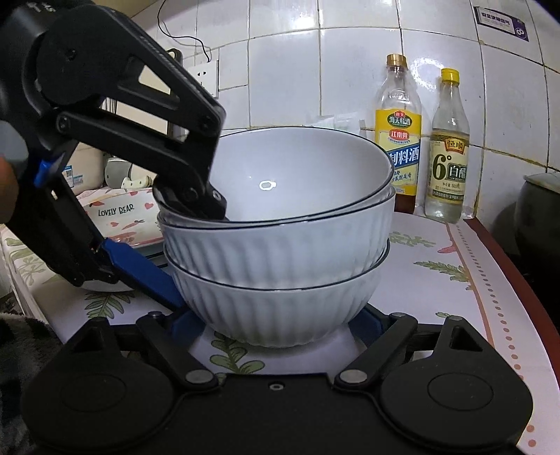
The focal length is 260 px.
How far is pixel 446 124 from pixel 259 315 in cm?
39.1

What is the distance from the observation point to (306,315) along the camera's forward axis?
87 millimetres

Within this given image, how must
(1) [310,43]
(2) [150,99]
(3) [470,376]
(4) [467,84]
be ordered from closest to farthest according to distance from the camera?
(3) [470,376]
(2) [150,99]
(4) [467,84]
(1) [310,43]

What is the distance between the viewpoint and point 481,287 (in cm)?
17.6

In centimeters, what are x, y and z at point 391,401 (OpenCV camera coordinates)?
(2.5, 3.5, 4.5)

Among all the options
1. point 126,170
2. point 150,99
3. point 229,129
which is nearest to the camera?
point 150,99

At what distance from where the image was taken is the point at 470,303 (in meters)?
0.158

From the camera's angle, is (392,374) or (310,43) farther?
(310,43)

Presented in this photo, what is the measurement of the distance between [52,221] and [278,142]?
0.136 m

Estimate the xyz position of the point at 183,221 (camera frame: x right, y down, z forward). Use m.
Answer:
(-0.029, -0.007, 0.079)

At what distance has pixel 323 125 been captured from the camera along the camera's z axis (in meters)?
0.414

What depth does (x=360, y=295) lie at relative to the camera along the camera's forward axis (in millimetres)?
93

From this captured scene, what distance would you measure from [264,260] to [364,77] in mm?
445

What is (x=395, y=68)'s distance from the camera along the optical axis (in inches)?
12.20

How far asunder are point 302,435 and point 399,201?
0.389 m

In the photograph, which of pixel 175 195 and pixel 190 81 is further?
pixel 175 195

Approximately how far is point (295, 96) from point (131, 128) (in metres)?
0.436

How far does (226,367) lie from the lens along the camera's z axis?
120 millimetres

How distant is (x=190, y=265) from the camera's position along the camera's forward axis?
0.085 meters

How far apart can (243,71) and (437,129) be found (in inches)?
15.37

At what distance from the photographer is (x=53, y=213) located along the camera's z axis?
0.094 m

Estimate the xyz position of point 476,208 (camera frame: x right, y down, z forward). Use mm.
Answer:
(358, -60, 360)

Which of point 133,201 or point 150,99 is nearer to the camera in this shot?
point 150,99
